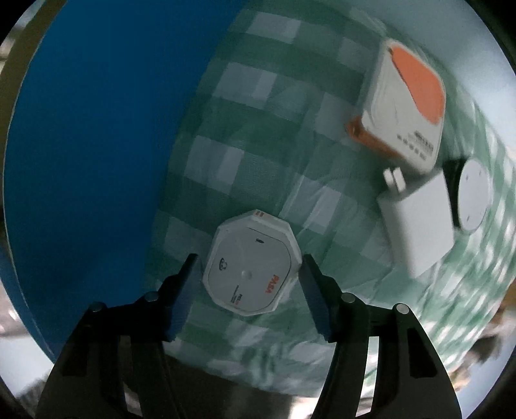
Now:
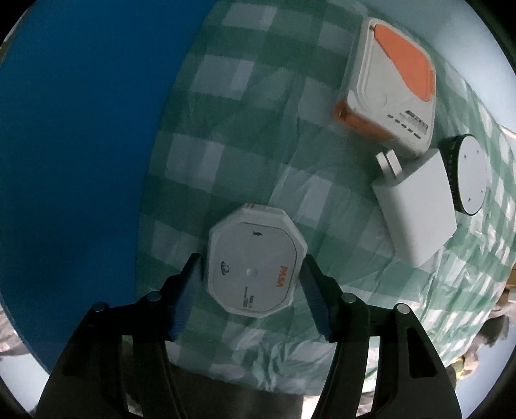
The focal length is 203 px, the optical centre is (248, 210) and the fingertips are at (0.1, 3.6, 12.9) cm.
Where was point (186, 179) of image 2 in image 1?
[205, 179]
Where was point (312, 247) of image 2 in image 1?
[317, 252]
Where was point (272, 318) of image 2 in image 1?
[274, 317]
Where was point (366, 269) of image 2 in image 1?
[367, 276]
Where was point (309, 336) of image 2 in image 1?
[307, 337]
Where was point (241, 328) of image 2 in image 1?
[244, 326]
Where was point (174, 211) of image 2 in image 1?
[191, 209]
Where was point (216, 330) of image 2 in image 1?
[218, 327]
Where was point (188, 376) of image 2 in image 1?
[187, 371]
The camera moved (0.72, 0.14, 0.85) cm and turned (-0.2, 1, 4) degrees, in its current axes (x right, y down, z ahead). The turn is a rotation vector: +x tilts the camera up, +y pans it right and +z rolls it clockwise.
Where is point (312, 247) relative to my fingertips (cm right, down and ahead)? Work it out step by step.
Same point in image 1: (317, 252)
Lens distortion: small
Corrected for the turn = (317, 252) rotated by (0.2, -1, -4) degrees = (316, 246)
Parallax in x = 316 - 312 = 4 px, too small to triangulate
Depth ≈ 13.6 cm
Right of the camera ≈ 4.5 cm
Down from the camera ≈ 2.6 cm
Offset = (right, down, depth) - fingertips = (4.5, 2.6, 13.6) - (0.1, 3.6, 12.9) = (4.4, -1.0, 0.7) cm
Between the fingers? maybe
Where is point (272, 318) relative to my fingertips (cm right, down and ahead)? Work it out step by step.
Same point in image 1: (274, 317)
Lens distortion: too large to triangulate
Depth ≈ 15.3 cm
Right of the camera ≈ 2.0 cm
Down from the camera ≈ 9.1 cm
Offset = (right, down, depth) - fingertips = (2.0, 9.1, 15.3) - (0.1, 3.6, 12.9) = (1.9, 5.5, 2.4) cm
Between the fingers? no
